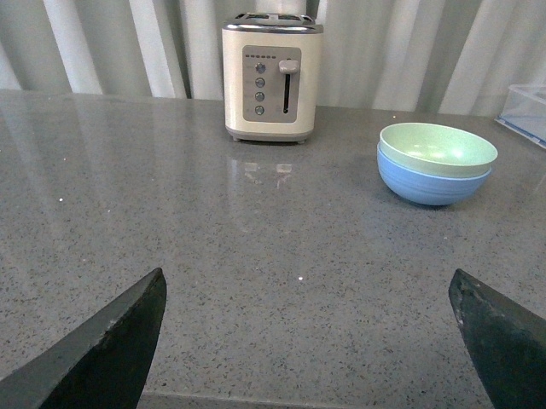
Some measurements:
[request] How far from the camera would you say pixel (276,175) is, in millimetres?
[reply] Looks like 480 millimetres.
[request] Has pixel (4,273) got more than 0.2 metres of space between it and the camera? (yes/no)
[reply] yes
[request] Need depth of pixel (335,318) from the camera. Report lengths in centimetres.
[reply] Looks like 27.2 centimetres.
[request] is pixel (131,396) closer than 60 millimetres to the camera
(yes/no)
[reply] no
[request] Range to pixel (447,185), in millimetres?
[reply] That's 367 millimetres.
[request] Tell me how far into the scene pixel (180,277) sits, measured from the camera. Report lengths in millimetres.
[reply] 303 millimetres.
